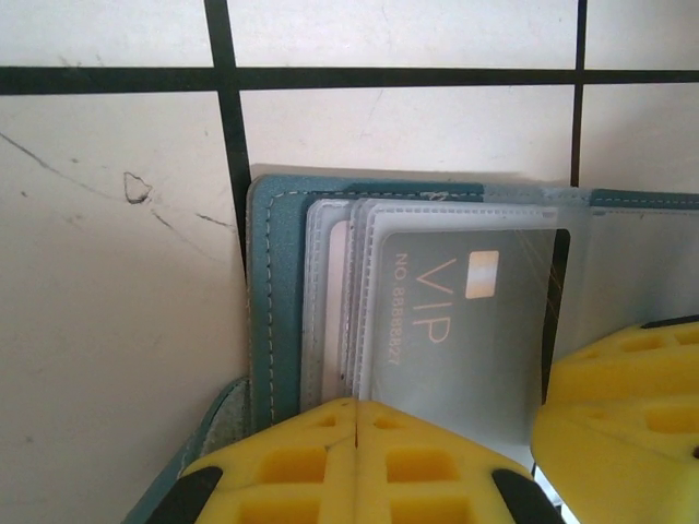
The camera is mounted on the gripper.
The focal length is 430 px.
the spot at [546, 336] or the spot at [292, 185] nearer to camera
spot at [292, 185]
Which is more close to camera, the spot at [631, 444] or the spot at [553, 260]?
spot at [631, 444]
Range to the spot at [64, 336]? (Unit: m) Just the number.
0.072
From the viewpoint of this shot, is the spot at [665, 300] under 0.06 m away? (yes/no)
No
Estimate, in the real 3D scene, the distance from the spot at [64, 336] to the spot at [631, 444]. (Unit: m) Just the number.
0.106
